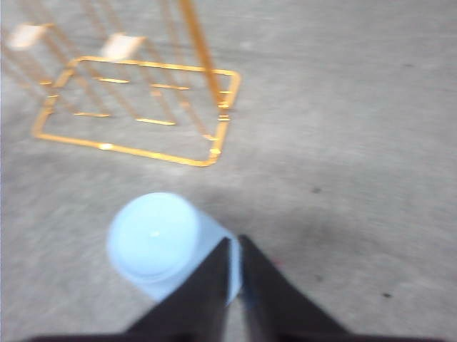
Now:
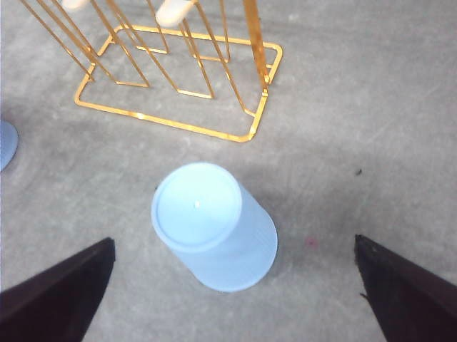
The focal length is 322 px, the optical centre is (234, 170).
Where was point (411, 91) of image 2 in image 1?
[359, 111]
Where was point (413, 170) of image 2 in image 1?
[365, 185]
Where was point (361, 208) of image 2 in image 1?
[320, 224]
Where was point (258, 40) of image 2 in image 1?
[210, 69]
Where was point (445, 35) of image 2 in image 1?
[387, 57]
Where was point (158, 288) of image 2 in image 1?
[126, 320]
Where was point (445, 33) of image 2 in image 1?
[387, 55]
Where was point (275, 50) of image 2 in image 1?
[231, 77]
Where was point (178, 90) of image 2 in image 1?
[139, 118]
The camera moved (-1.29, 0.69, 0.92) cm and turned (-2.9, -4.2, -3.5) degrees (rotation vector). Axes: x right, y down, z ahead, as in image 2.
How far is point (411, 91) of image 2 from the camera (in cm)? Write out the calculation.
Same point in image 1: (359, 111)
Lens distortion: small
Corrected for the turn = (359, 111) rotated by (2.9, 4.2, 3.5) degrees = (393, 101)
Parallax in x = 393 - 411 = -18 px
Pixels from centre = 393 - 234 = 159 px
Depth = (focal length * move right - pixels from centre * move ahead) / parallax = (322 * (-1.29) - 159 * 0.92) / (-18) = (-415.38 - 146.28) / (-18) = -561.66 / (-18) = 31.2 cm
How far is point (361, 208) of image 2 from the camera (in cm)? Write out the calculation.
Same point in image 1: (320, 224)
Lens distortion: small
Corrected for the turn = (320, 224) rotated by (2.9, 4.2, 3.5) degrees = (342, 214)
Parallax in x = 342 - 361 = -19 px
Pixels from centre = 342 - 234 = 108 px
Depth = (focal length * move right - pixels from centre * move ahead) / parallax = (322 * (-1.29) - 108 * 0.92) / (-19) = (-415.38 - 99.36) / (-19) = -514.74 / (-19) = 27.1 cm
